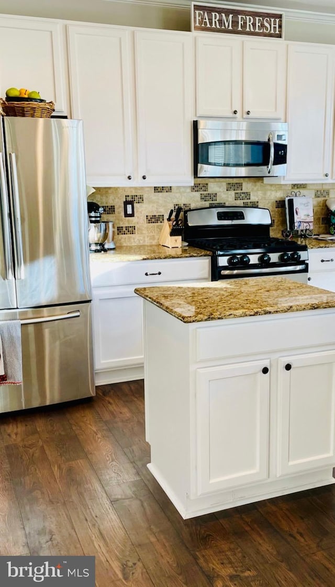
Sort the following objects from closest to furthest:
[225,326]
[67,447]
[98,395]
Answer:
[225,326], [67,447], [98,395]

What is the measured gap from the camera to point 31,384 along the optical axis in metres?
3.32

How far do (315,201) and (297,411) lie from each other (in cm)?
306

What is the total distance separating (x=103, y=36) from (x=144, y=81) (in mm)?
396

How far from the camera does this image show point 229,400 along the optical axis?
2.08m

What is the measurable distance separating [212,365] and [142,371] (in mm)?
1942

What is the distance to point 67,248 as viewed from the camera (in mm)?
3281

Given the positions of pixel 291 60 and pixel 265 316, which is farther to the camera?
pixel 291 60

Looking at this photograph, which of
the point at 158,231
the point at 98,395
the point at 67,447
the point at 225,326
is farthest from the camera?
the point at 158,231

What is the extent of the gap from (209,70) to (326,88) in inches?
42.1

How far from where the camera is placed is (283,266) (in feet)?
13.0

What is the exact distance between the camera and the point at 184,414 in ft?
6.89

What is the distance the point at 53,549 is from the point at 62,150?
219cm

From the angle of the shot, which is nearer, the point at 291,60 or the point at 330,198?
the point at 291,60

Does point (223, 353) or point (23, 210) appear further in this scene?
point (23, 210)

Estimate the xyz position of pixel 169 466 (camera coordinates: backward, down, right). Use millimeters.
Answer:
(-2338, 774, 11)

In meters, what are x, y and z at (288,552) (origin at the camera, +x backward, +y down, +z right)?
(-1.97, 0.97, 0.45)

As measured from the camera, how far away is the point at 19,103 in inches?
121

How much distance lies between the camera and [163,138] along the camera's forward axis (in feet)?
12.7

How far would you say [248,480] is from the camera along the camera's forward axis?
7.14 ft

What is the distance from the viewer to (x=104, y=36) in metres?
3.60

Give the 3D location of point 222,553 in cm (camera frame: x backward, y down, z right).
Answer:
(-198, 98, 21)

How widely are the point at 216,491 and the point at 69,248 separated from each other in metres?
1.78
